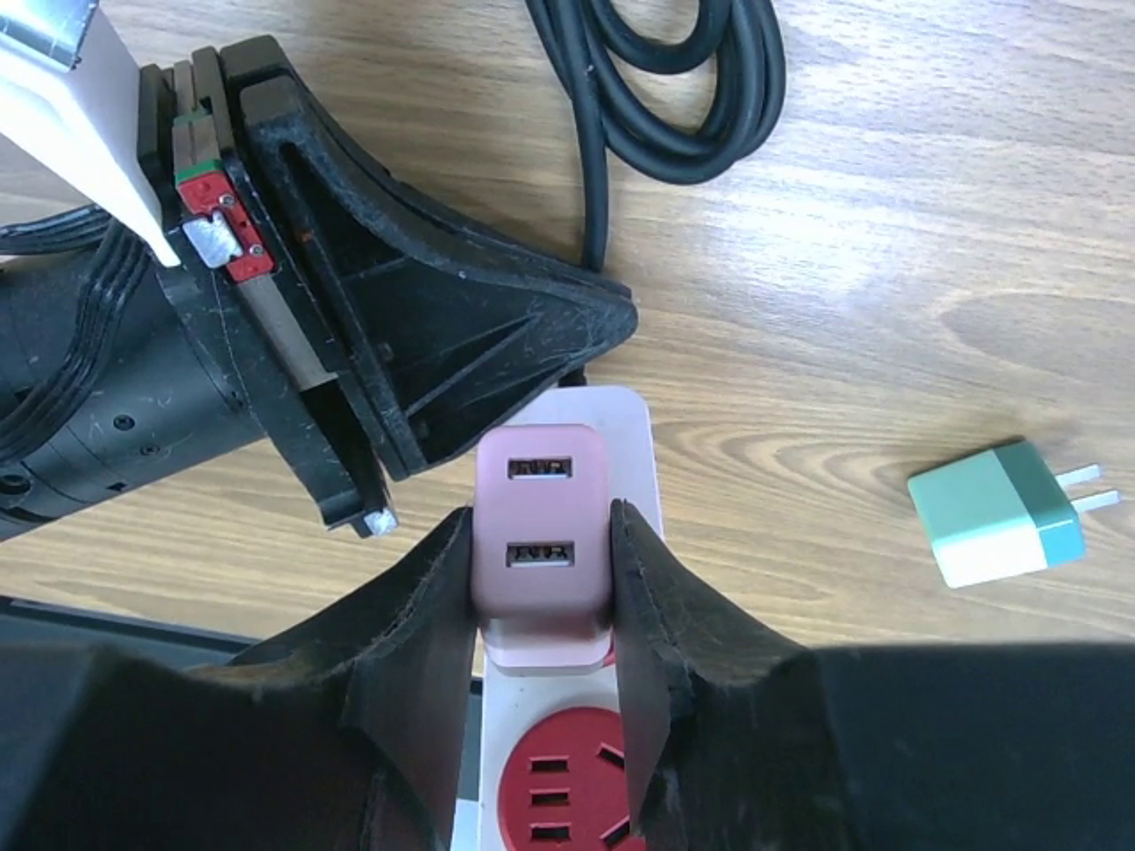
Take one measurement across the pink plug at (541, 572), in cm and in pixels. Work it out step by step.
Real size ≈ 4.2 cm
Edges: (541, 426), (541, 667)
Size in the image = 667 - 426 = 241 px
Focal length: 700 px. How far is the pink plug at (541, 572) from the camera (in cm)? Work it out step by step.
Distance = focal length * real size / size in the image = 700 * 4.2 / 241 = 12.2 cm
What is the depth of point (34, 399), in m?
0.134
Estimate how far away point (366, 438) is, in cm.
17.7
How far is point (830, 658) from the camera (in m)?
0.034
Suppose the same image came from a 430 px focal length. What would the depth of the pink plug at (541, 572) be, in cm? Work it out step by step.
Distance = focal length * real size / size in the image = 430 * 4.2 / 241 = 7.5 cm
